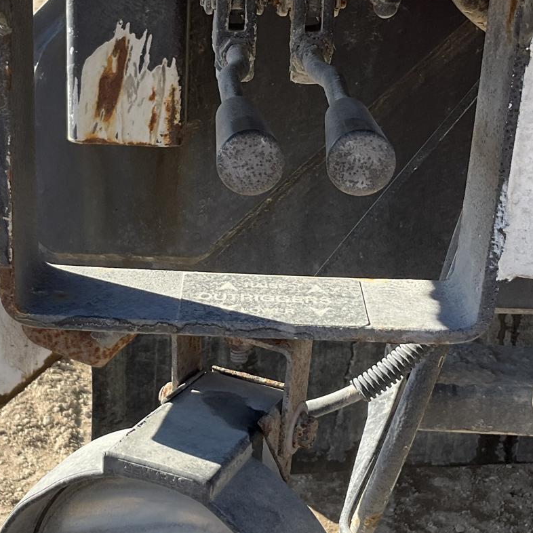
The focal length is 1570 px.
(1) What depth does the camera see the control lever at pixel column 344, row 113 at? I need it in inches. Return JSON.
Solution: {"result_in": 26.9}
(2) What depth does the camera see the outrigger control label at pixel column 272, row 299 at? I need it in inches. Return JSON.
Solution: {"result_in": 27.6}
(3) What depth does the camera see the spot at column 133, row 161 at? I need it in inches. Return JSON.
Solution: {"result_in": 40.9}
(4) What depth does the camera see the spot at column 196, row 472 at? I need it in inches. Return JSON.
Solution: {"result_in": 25.7}
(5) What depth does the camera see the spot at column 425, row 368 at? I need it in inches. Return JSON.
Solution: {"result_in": 30.9}
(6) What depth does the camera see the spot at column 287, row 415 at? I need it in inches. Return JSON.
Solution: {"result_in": 28.4}
